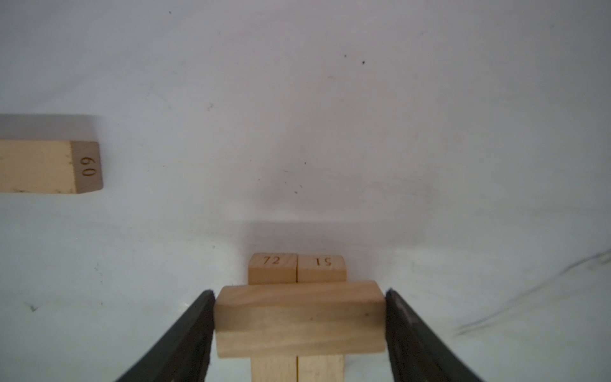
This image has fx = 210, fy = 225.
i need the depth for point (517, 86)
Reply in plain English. About 10.6 cm.
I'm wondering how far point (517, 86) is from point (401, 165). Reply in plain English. I get 6.6 cm.
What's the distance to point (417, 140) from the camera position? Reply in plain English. Estimated at 11.0 cm.
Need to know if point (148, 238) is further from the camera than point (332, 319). yes
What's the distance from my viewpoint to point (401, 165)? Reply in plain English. Approximately 11.2 cm.
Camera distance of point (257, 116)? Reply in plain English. It's 11.1 cm away.
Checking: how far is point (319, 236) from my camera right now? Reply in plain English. It's roughly 11.8 cm from the lens.
